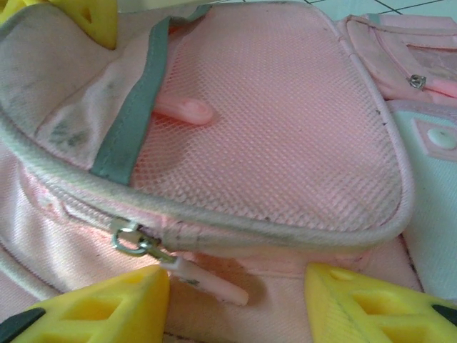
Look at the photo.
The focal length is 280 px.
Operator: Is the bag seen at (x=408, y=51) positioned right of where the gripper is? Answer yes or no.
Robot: yes
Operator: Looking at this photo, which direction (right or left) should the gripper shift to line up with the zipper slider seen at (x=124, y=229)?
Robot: left
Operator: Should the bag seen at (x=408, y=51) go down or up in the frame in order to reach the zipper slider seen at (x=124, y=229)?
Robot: down
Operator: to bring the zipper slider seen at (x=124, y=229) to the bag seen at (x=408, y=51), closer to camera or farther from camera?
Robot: farther
